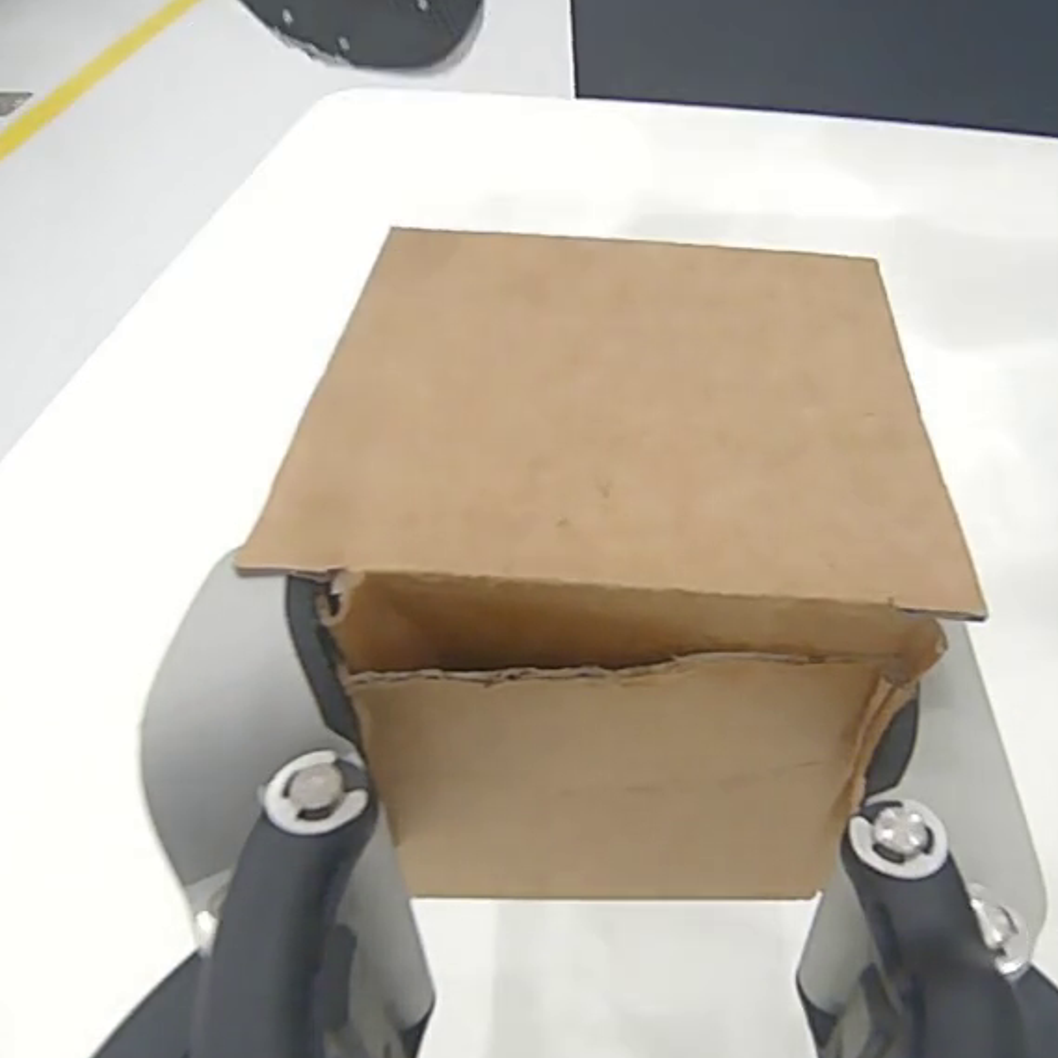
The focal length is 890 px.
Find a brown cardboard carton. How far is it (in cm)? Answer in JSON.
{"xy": [605, 424], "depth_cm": 11.4}
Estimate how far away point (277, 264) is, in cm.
48.9
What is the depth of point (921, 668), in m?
0.10
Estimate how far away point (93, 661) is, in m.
0.34
